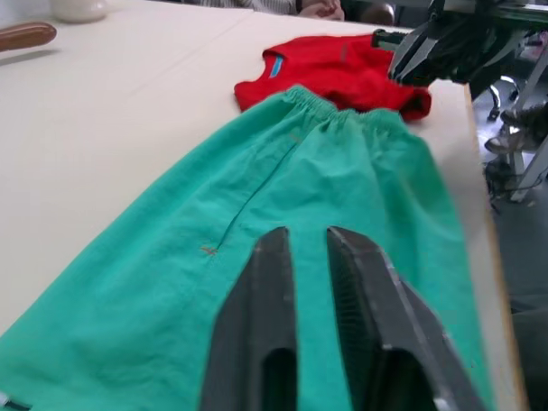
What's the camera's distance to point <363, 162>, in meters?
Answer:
0.295 m
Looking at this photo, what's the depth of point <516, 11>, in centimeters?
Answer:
23.8 cm
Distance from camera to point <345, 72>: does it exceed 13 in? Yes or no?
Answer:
yes
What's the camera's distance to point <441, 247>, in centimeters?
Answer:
23.9 cm
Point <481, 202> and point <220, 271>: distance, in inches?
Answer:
9.2 in
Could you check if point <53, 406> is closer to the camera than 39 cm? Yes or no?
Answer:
yes
